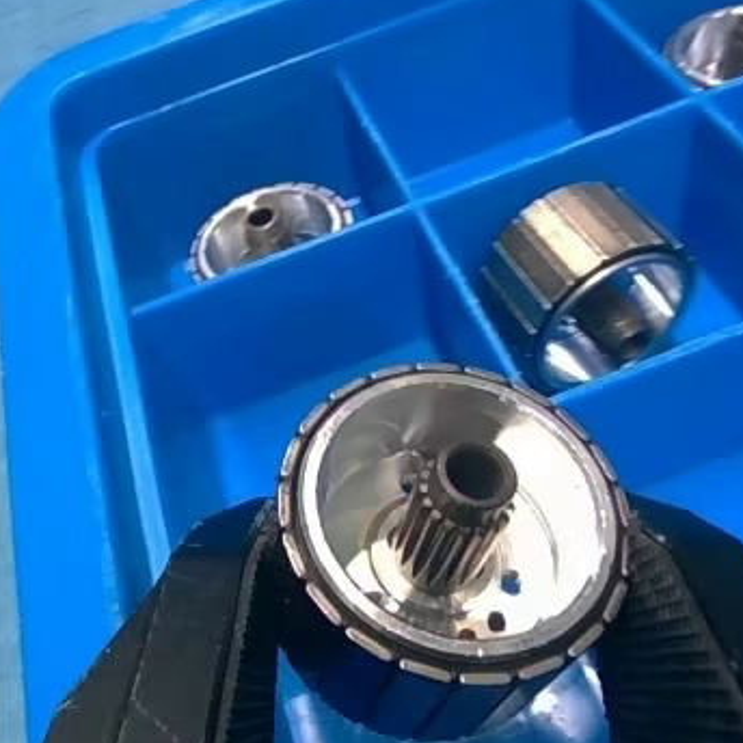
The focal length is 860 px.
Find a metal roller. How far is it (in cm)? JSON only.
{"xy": [452, 510], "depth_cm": 8.0}
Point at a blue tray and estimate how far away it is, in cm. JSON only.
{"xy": [461, 65], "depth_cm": 18.6}
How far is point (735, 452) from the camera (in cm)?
14.8
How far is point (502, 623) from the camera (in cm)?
8.1
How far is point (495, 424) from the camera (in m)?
0.093
